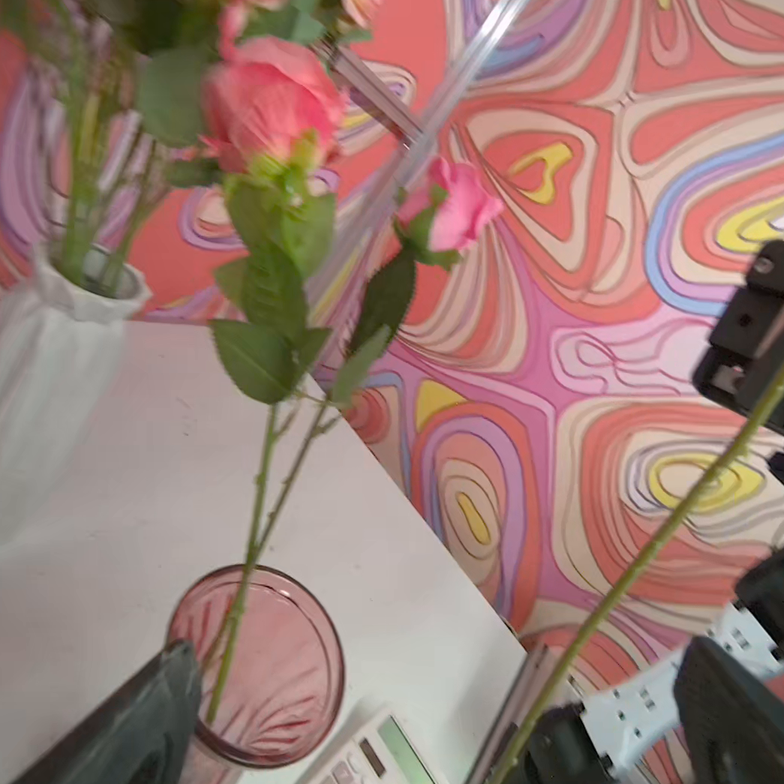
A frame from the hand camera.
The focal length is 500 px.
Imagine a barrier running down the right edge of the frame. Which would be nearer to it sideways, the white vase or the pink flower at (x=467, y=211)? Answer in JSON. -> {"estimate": "the pink flower"}
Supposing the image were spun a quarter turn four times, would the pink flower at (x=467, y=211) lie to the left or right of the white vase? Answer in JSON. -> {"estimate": "right"}
